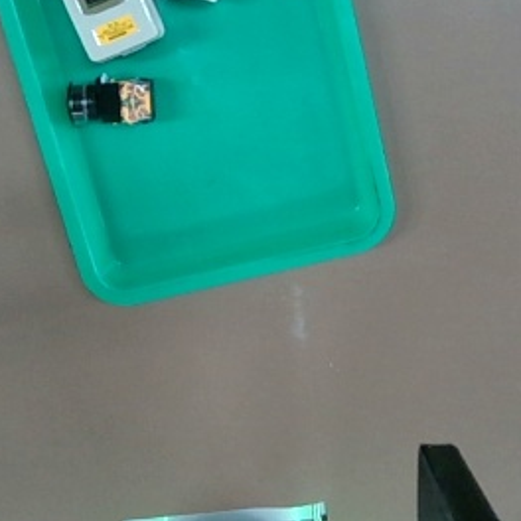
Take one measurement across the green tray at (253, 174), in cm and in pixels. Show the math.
Physical size ≈ 26.2 cm
Edge pixels: (29, 109), (355, 31)
Size in the image = √((355 − 29)² + (109 − 31)²) = 335 px
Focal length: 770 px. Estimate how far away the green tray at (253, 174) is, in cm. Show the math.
Depth = focal length × physical size / size in the image = 770 × 26.2 / 335 = 60.2 cm
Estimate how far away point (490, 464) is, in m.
0.698
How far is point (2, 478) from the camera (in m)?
0.707
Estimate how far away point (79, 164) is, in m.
0.628
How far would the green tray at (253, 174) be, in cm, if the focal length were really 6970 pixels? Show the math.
Depth = focal length × physical size / size in the image = 6970 × 26.2 / 335 = 545.1 cm
